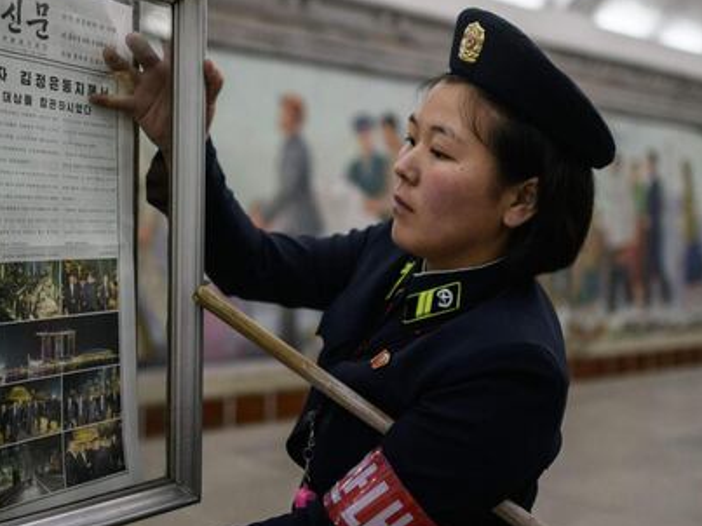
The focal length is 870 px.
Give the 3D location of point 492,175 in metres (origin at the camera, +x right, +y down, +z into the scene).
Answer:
(0.19, -0.12, 1.21)

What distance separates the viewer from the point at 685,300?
985 cm

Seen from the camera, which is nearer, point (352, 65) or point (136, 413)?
point (136, 413)

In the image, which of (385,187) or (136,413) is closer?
(136,413)

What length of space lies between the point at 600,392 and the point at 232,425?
3702 millimetres

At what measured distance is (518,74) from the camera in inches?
46.7

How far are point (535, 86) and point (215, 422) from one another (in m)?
4.98

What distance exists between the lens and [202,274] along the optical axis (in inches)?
47.3

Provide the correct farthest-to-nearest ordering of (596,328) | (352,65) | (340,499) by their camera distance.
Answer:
(596,328) > (352,65) > (340,499)

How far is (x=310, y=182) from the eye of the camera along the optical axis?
639cm

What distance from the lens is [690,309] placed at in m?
9.90

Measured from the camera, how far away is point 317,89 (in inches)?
252

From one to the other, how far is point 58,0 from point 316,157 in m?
5.39

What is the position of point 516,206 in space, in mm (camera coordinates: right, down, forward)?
(234, -81, 1252)

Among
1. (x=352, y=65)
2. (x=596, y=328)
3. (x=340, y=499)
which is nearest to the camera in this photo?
(x=340, y=499)

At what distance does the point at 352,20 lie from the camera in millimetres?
6433

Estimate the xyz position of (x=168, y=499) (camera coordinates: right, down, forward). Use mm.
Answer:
(-244, 314, 1154)

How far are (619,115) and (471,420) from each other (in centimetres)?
841

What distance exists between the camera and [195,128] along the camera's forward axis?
1181 millimetres

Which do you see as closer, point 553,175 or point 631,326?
point 553,175

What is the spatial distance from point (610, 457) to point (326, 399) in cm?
468

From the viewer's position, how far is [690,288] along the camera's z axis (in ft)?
32.6

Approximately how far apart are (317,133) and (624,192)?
13.4 ft
